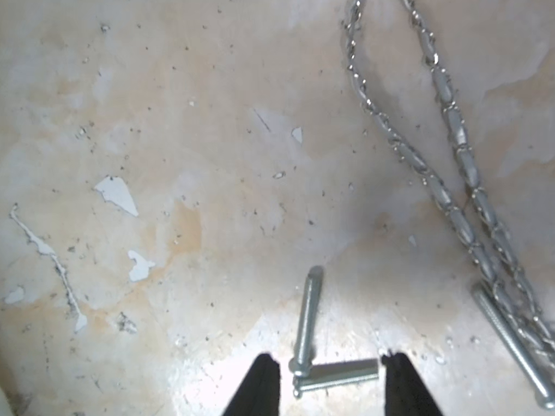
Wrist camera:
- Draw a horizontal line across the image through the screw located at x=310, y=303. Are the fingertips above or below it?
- Below.
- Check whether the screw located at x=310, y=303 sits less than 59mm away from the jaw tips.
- Yes.
